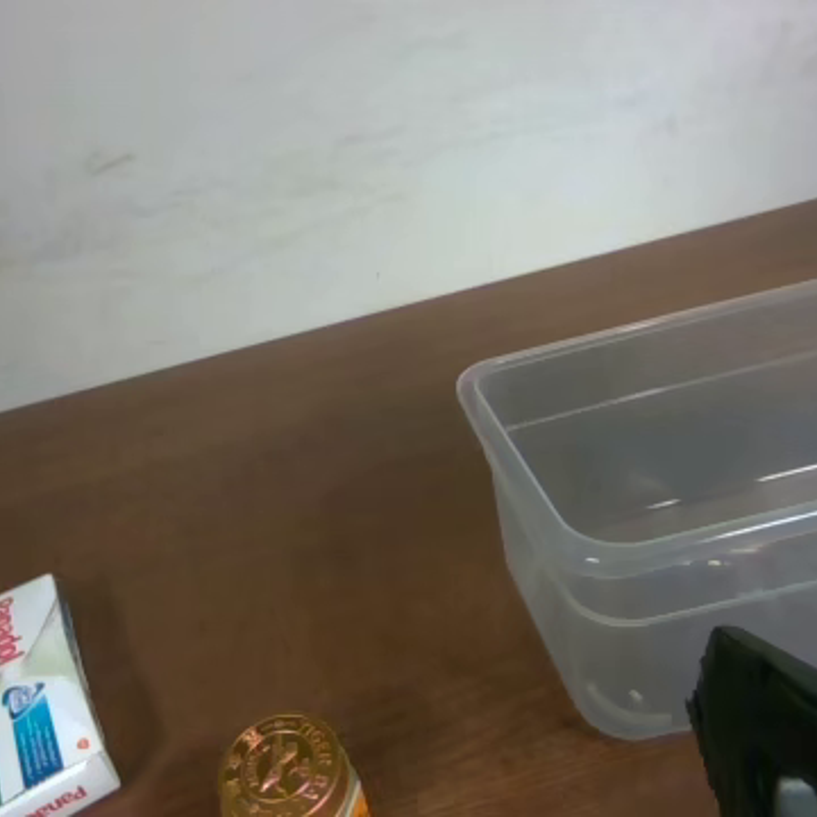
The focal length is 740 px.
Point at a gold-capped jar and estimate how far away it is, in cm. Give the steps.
Position in the image: (289, 768)
Edges: (223, 765), (352, 765)
Apparent size = 352 - 223 = 129 px
Real size ≈ 4.0 cm
Depth = focal length × real size / apparent size = 740 × 4.0 / 129 = 22.9 cm
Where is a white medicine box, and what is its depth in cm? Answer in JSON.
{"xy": [32, 704], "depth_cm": 28.9}
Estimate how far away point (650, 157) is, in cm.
62.1
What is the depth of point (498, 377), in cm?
30.6
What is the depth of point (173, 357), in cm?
62.7
